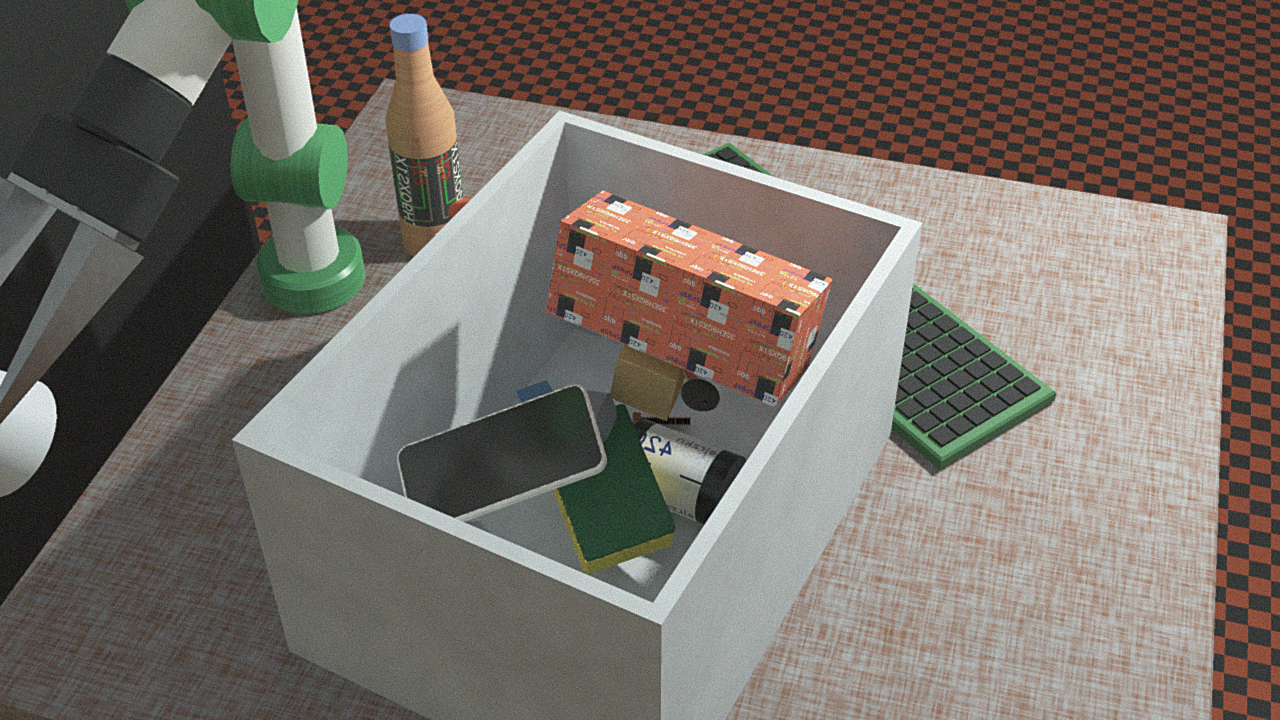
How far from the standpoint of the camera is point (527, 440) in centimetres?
107.6

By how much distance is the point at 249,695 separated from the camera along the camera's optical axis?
1.092 m

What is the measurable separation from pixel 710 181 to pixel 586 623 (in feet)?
1.331

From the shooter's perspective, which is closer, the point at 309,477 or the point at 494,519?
the point at 309,477

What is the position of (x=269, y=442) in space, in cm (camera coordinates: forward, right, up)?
(96.5, -22.9, -5.1)

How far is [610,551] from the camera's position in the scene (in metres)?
1.108

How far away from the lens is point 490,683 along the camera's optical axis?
100.2cm

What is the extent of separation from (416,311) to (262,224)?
5.713 ft

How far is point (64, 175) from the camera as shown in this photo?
34.26 inches

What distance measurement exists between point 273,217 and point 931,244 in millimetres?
593

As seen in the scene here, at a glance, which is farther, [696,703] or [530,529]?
[530,529]

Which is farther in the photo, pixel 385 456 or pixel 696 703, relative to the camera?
pixel 385 456

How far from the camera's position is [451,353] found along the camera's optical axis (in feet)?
3.830

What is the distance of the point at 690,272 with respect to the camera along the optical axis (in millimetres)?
1051

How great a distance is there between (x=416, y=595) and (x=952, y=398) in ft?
1.666

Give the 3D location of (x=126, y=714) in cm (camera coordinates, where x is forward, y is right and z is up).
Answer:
(108.1, -35.5, -24.5)

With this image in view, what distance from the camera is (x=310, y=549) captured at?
1.007m
